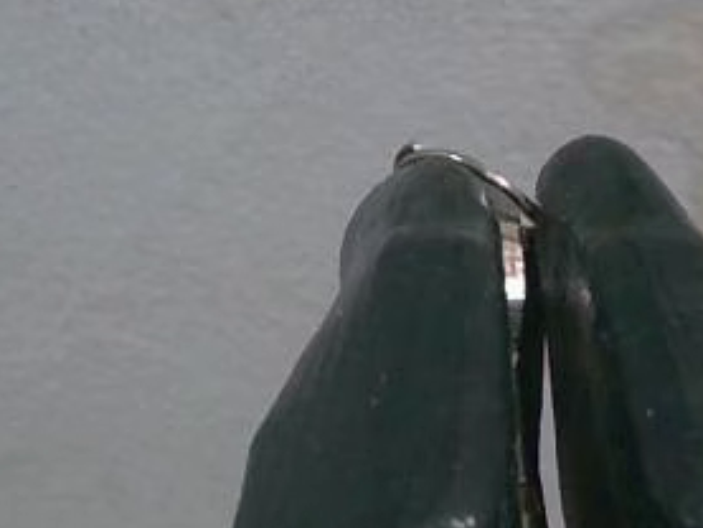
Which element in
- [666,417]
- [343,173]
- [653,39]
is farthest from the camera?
[343,173]

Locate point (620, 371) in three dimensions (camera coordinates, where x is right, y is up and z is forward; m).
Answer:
(0.017, -0.007, 0.067)

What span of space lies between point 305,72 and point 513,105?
49mm

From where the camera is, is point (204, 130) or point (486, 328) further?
point (204, 130)

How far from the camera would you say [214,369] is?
11.80 inches

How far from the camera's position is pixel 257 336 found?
11.37 inches

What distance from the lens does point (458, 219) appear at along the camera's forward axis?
8.0 centimetres

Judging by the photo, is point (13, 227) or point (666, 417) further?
point (13, 227)

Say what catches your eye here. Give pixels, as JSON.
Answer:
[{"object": "thin metal key ring", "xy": [463, 161]}]

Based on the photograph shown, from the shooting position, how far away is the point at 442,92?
232 millimetres

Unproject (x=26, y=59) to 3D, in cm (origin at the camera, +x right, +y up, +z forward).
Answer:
(-7.9, 5.0, 25.3)

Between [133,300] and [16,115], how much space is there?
60mm

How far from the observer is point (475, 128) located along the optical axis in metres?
0.236

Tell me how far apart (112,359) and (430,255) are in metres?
0.245

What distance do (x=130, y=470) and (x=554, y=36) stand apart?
0.195 metres

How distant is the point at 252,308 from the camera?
28.3 cm

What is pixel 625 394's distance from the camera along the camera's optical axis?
0.216 feet

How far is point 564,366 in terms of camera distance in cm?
7.7
